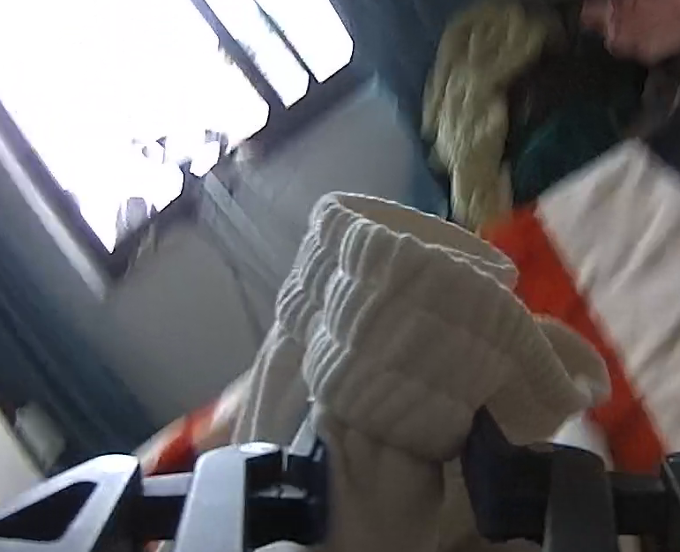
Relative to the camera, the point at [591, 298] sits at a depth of 45.0 cm.
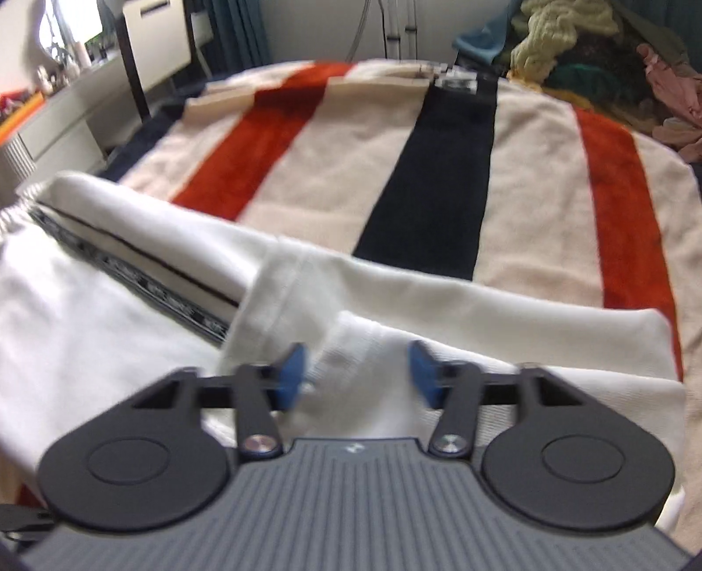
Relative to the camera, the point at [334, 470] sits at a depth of 5.1 cm.
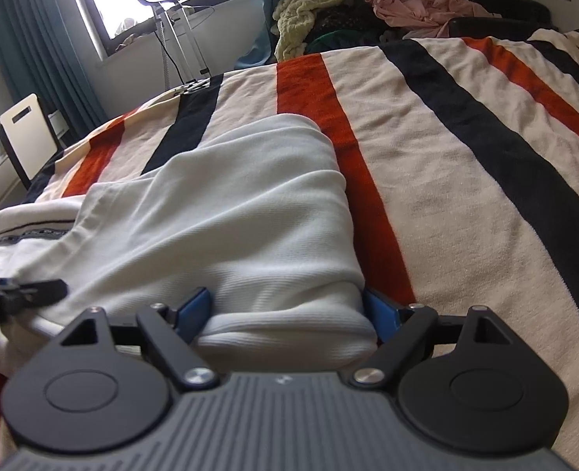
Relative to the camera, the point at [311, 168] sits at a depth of 18.9 cm.
